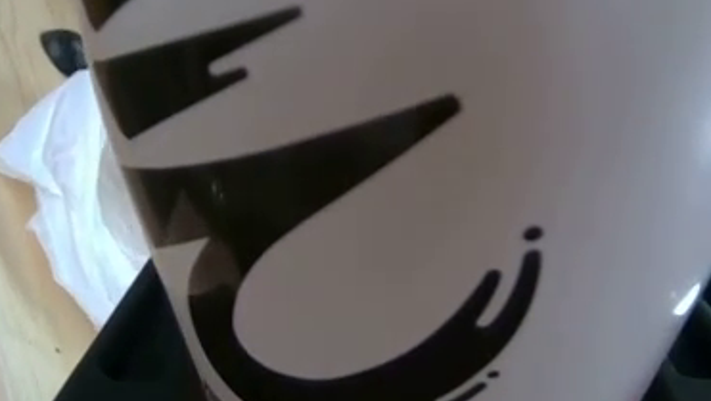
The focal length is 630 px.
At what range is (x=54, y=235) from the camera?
1.382 ft

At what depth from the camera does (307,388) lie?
0.068 m

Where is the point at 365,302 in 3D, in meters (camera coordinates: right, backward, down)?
(0.001, -0.060, 0.010)

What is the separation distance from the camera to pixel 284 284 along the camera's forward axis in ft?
0.201

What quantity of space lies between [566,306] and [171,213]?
0.040 m

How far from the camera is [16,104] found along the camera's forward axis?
52.0 centimetres

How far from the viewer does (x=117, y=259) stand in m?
0.474

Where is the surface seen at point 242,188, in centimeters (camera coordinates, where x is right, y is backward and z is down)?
(-1.0, -5.7, -0.1)

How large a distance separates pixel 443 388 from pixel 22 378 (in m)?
0.370

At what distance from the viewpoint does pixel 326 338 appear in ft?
0.208

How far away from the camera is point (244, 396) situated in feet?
0.239

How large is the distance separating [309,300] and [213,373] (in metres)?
0.020

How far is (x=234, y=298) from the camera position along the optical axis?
0.065 meters

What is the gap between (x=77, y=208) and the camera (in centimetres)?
46.3

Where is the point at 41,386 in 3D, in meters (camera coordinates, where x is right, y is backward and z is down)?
(-0.190, -0.373, 0.112)

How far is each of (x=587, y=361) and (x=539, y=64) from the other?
34 mm

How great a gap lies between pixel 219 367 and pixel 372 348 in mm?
20

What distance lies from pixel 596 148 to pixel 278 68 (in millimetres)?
27
